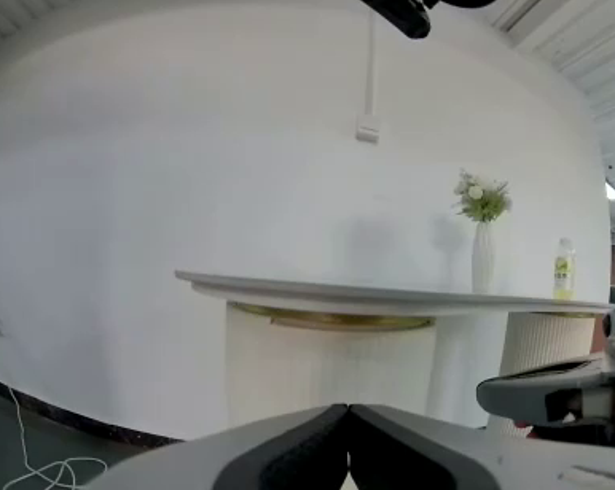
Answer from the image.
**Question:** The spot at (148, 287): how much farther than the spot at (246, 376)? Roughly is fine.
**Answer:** About 491 mm

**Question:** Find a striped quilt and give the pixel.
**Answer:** Striped quilt not found

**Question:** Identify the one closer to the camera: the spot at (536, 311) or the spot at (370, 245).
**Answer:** The spot at (536, 311)

